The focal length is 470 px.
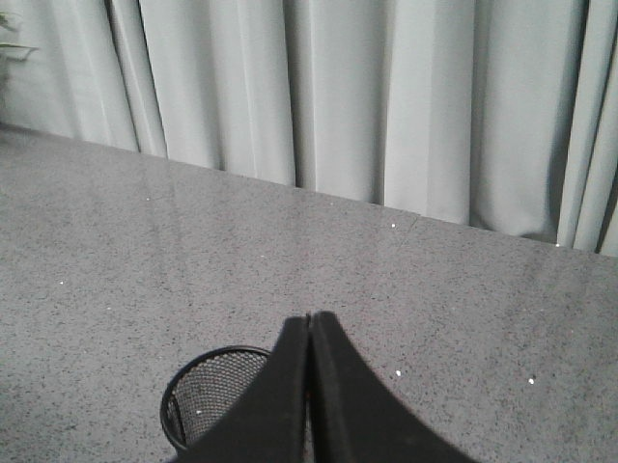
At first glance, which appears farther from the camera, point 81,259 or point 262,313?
point 81,259

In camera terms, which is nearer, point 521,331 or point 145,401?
point 145,401

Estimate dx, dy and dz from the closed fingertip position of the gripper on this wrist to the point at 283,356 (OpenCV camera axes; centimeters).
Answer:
(-0.6, -0.6, -2.7)

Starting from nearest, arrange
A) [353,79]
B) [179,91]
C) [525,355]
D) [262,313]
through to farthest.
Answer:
1. [525,355]
2. [262,313]
3. [353,79]
4. [179,91]

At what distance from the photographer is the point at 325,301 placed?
0.535 m

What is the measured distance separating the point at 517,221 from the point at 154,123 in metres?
0.636

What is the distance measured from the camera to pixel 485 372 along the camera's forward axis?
0.445 metres

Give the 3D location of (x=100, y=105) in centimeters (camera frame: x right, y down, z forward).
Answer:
(-40.4, -22.1, 90.8)

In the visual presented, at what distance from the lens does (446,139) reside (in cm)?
62.3

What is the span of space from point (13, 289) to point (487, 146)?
626mm

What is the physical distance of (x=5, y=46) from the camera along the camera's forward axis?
955 mm

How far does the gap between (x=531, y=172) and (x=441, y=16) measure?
23.5 cm

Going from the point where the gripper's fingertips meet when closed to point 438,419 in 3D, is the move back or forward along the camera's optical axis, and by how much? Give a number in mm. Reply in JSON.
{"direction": "forward", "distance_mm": 285}

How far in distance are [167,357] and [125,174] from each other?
1.525 feet

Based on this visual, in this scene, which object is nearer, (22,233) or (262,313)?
(262,313)

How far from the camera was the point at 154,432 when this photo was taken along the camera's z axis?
0.396m

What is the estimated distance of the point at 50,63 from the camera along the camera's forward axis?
929 millimetres

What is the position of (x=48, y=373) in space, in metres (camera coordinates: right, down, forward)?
(-0.250, 0.144, 0.452)

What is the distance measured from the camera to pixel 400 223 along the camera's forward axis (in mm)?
676

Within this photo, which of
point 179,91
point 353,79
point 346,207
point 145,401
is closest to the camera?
point 145,401

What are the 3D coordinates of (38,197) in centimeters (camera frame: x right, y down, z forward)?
(-44.0, -3.9, 76.4)

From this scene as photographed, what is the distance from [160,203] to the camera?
0.741m

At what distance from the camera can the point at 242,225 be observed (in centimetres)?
68.0

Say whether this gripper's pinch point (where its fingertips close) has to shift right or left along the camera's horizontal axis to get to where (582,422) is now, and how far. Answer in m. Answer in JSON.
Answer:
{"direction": "right", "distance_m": 0.224}

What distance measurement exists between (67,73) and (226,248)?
563 millimetres

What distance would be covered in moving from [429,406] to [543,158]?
0.370m

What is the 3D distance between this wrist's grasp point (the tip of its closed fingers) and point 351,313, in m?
0.408
